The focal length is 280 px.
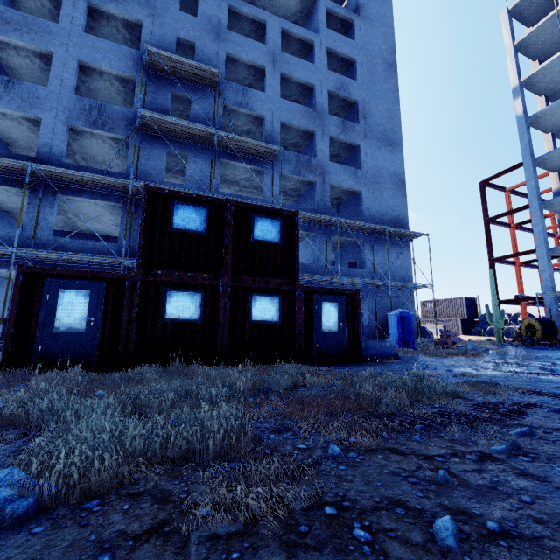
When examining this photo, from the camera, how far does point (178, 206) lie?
8352mm

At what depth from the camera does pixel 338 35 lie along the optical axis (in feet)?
76.7

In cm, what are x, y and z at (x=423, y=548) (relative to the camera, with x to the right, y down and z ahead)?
(77, 145, 151)

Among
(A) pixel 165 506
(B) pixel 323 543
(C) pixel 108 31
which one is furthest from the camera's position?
(C) pixel 108 31

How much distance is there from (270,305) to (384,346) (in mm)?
5111

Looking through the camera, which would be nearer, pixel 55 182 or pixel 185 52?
pixel 55 182

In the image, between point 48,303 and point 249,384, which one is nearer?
point 249,384

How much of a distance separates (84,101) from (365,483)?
20672 millimetres

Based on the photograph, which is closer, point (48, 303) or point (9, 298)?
point (48, 303)

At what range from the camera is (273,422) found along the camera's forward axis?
3479 mm

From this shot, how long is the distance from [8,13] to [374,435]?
24544 mm

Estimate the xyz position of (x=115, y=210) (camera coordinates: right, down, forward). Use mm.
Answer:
(-10025, -4251, 17109)

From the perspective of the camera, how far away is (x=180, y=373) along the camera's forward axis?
21.8 ft

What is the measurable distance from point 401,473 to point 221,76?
22.8 meters

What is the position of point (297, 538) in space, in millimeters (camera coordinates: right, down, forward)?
(96, 1455, 1575)

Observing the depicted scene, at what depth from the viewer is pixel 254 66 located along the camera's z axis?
67.7ft

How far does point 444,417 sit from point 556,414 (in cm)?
176

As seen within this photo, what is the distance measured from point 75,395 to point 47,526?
10.7 feet

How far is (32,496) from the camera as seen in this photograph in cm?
183

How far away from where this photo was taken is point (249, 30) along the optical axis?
2197cm

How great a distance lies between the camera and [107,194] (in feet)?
49.0

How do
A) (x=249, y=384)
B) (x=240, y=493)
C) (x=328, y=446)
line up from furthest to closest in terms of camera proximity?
(x=249, y=384) > (x=328, y=446) > (x=240, y=493)

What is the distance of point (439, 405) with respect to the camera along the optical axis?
14.4 ft
